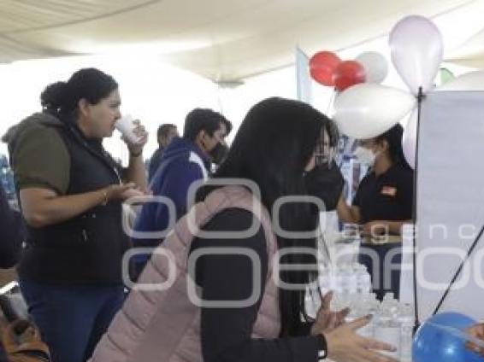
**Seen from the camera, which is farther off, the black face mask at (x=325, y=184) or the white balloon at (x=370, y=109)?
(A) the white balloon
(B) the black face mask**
(A)

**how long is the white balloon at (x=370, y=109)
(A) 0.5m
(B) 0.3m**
(B)

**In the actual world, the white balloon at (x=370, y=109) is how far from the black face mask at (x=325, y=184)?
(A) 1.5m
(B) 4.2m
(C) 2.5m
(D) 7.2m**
(A)

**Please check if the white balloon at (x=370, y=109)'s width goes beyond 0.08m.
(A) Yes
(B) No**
(A)

